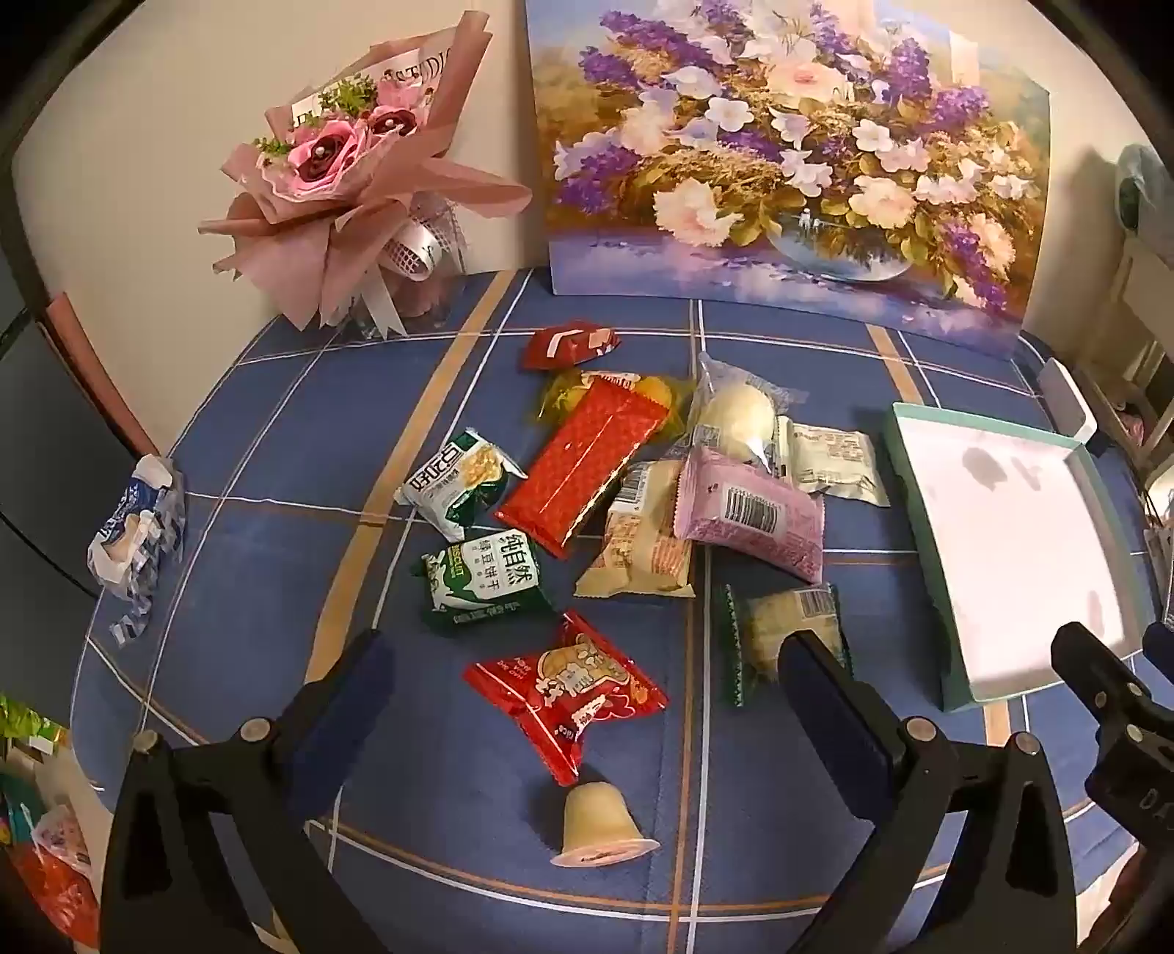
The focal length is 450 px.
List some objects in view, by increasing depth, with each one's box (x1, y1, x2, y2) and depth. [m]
- red snack package: [464, 610, 668, 786], 0.189 m
- green snack package: [718, 584, 756, 708], 0.214 m
- beige snack package: [745, 584, 851, 682], 0.218 m
- pink snack package: [674, 446, 824, 583], 0.227 m
- beige snack package: [575, 460, 694, 597], 0.231 m
- green snack package: [423, 529, 553, 625], 0.247 m
- beige snack package: [777, 415, 890, 507], 0.278 m
- white wrapped bun: [699, 382, 776, 462], 0.280 m
- green snack package: [395, 429, 526, 542], 0.289 m
- red snack package: [495, 378, 669, 558], 0.291 m
- yellow snack package: [538, 368, 693, 440], 0.315 m
- red snack package: [522, 321, 620, 371], 0.341 m

